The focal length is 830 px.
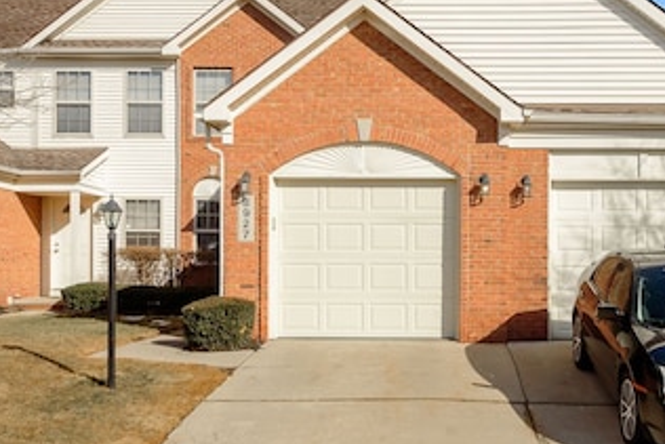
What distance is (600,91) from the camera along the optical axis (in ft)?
43.1

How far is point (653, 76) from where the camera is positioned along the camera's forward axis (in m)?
13.0

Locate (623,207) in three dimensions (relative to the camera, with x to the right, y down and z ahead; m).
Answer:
(4.36, -0.22, 12.00)

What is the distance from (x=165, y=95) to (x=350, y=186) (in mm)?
10845

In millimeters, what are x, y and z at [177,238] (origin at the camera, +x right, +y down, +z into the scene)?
(-3735, 396, 21468)

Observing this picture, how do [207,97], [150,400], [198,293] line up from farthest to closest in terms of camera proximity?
[207,97], [198,293], [150,400]

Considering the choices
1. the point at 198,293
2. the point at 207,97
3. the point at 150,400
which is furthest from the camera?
the point at 207,97

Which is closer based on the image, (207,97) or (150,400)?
(150,400)

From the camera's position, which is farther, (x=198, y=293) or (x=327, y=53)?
(x=198, y=293)

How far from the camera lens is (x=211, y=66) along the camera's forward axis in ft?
70.5

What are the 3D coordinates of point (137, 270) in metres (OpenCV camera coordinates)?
(-4.50, 1.12, 20.70)

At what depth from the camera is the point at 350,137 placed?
39.5 ft

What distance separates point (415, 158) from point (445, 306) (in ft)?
7.15

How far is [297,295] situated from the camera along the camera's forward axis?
40.6 ft

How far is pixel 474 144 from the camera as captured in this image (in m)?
11.8

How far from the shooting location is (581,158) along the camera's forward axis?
12.0 m

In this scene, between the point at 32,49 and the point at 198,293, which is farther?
the point at 32,49

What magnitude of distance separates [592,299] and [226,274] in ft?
17.5

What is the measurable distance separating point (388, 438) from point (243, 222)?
5209 millimetres

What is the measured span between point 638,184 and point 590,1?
3465 millimetres

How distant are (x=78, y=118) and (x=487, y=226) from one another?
13.8 meters

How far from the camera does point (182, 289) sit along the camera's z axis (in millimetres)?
18232

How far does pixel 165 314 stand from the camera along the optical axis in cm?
1781
